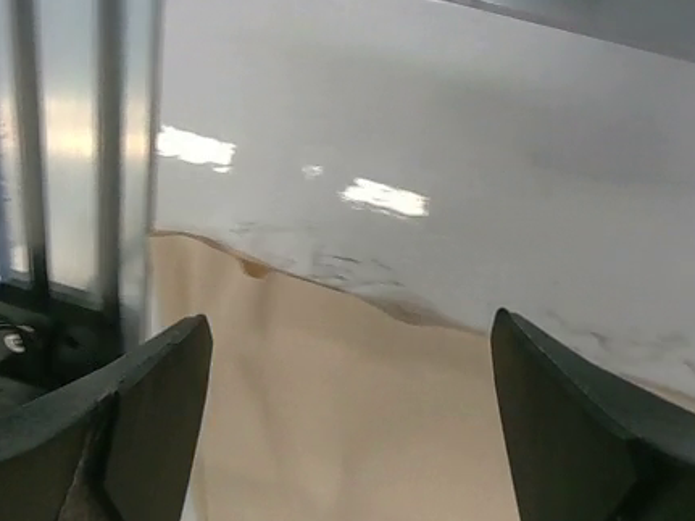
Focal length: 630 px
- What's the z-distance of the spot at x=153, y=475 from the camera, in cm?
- Roughly 11.0 centimeters from the viewpoint.
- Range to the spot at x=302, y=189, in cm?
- Close to 20.3 centimeters.
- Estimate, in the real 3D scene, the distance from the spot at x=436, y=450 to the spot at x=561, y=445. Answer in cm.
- About 14.9 centimeters apart.
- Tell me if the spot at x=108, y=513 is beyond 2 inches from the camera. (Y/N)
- Y
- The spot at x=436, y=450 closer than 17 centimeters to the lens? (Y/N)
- N
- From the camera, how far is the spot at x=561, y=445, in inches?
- Maybe 4.0 inches.
